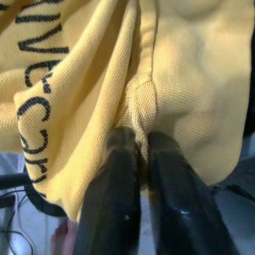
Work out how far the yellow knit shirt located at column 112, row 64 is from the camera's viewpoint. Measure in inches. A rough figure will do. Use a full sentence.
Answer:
The z-distance from the camera to the yellow knit shirt located at column 112, row 64 is 4 in.
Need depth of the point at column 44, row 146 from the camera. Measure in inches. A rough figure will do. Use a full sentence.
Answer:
The point at column 44, row 146 has a depth from the camera of 4 in.
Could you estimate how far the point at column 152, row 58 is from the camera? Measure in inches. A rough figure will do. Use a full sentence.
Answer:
From the viewpoint of this photo, the point at column 152, row 58 is 4 in away.
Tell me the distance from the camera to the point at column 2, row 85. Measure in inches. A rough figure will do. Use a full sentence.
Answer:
From the lens, the point at column 2, row 85 is about 4 in away.
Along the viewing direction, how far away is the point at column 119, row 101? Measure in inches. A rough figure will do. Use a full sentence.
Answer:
The point at column 119, row 101 sits 4 in from the camera.
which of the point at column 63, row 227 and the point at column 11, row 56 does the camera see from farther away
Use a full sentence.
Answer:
Looking at the point at column 63, row 227 and the point at column 11, row 56, the one further back is the point at column 63, row 227.
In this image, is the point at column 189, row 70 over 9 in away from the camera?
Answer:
nope
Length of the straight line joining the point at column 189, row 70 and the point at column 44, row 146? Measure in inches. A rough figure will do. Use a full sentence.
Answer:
Measured in 3D, the distance from the point at column 189, row 70 to the point at column 44, row 146 is 3 in.
